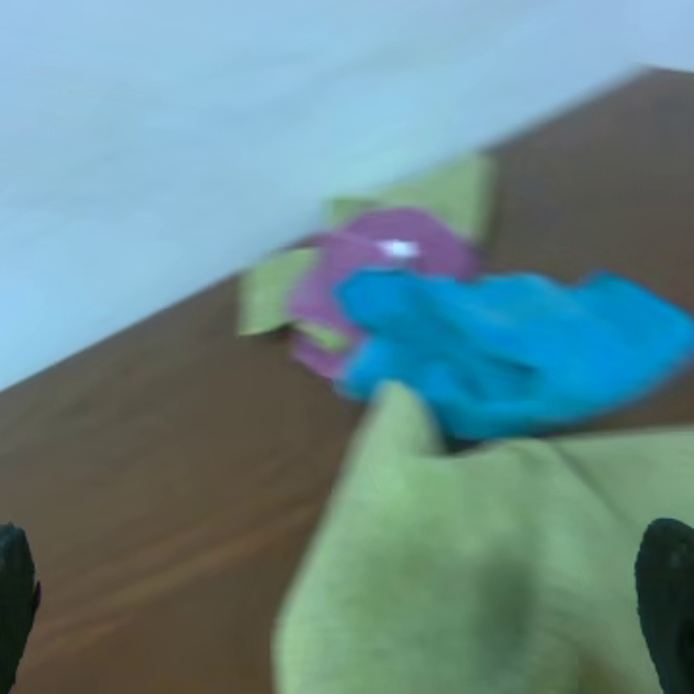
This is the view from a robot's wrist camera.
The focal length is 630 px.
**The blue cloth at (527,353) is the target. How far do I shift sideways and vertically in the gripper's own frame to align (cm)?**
It's 11 cm right and 8 cm down in the gripper's frame.

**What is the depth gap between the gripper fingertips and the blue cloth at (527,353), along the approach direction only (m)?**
0.24 m.

